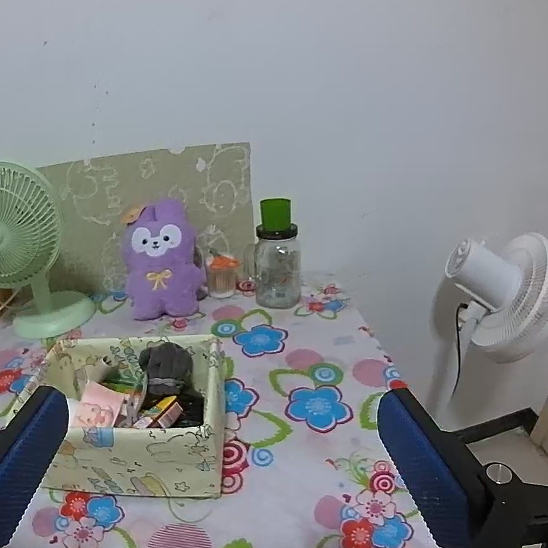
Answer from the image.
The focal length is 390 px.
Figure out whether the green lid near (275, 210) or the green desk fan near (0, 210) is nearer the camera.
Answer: the green desk fan
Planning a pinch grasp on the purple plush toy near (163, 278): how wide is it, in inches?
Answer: About 5.0 inches, judging by the image.
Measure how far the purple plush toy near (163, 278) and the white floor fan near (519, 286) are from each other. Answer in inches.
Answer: Looks like 27.4 inches.
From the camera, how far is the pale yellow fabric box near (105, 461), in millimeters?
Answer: Around 305 millimeters.
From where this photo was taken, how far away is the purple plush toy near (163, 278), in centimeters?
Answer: That's 65.9 centimeters.
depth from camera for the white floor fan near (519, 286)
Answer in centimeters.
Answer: Around 60.6 centimeters.
